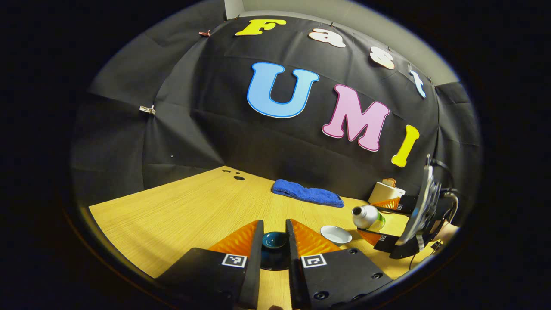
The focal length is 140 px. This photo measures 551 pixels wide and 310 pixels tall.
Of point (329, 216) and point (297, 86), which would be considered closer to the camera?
point (329, 216)

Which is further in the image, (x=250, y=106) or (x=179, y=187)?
(x=250, y=106)

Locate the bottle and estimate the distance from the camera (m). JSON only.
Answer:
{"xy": [366, 217], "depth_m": 0.227}

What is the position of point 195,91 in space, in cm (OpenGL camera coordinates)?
(-45.4, 41.6, -57.2)

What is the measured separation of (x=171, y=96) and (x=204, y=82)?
0.207 m

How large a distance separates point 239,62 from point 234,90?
0.207 m

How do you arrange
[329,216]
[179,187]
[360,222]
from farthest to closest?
[329,216], [179,187], [360,222]

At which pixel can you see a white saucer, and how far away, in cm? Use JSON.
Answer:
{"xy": [336, 234], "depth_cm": 25.9}

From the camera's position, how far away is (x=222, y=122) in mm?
673

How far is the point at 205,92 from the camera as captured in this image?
0.602m

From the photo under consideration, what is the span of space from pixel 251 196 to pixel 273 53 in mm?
834

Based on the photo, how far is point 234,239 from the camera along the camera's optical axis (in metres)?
0.091

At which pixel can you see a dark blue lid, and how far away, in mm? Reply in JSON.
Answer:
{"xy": [273, 239], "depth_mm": 112}

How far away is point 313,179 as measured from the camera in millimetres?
754

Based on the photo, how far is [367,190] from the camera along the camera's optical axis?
751 millimetres

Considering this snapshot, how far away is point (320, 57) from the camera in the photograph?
56.7 centimetres

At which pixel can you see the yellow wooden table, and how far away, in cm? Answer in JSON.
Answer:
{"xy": [181, 211], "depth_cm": 23.6}

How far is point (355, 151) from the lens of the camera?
694 mm

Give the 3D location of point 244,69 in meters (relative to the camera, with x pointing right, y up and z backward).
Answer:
(-0.183, 0.536, -0.581)

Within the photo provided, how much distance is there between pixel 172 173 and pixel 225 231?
0.581 m

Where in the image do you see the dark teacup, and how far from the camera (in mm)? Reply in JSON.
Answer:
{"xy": [276, 260], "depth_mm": 90}

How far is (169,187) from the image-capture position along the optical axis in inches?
12.27
